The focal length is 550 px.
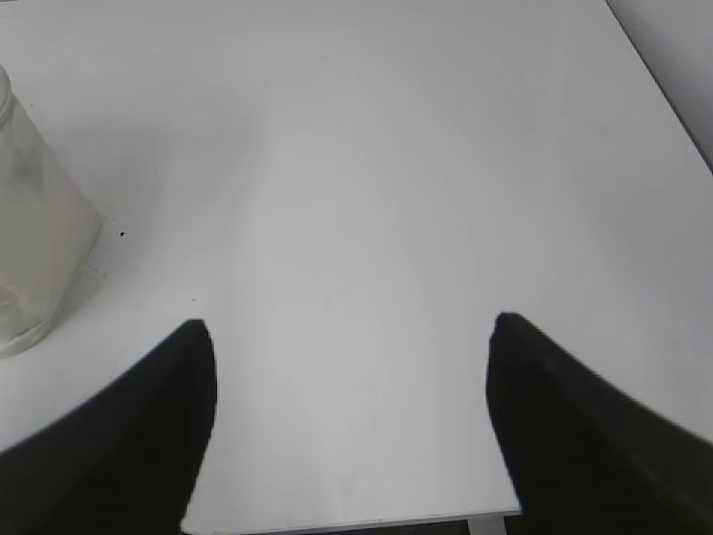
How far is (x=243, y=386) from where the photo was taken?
1.142 ft

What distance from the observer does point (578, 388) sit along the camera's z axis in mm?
87

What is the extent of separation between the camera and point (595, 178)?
430 mm

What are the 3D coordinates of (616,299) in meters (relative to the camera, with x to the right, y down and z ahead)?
(0.173, 0.035, 0.370)

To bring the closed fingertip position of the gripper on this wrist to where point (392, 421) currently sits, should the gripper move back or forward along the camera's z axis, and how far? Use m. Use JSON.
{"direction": "forward", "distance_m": 0.209}

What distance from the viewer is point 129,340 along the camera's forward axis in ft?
1.219

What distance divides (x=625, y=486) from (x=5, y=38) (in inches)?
27.32

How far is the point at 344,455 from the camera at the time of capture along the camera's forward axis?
321 millimetres

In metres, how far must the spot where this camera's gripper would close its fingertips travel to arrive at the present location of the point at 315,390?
0.234

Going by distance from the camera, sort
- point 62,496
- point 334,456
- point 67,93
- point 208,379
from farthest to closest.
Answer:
point 67,93 → point 334,456 → point 208,379 → point 62,496

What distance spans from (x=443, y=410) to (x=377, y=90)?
0.298 meters

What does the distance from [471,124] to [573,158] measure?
88 mm

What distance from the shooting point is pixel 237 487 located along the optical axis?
314mm

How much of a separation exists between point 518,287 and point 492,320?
0.107 ft

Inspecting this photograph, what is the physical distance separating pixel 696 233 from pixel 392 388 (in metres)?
0.249

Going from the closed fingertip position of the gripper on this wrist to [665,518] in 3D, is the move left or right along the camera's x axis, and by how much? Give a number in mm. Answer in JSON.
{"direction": "right", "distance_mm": 33}

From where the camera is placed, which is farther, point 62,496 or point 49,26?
point 49,26

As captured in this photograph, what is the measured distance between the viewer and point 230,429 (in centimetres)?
33.3

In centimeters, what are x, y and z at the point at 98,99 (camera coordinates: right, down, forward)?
(-24.2, -13.7, 51.3)

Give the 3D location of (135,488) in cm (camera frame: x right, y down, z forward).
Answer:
(-3.3, 3.5, 8.1)

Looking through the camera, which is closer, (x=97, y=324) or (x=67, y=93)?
(x=97, y=324)

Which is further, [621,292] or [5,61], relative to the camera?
[5,61]

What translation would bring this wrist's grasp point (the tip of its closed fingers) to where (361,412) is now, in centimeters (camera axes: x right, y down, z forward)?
(0.3, 7.6, 21.3)

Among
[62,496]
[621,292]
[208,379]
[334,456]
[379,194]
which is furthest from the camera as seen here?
[379,194]

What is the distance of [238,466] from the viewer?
0.321m

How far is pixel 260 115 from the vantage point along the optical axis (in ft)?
1.610

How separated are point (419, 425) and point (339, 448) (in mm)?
50
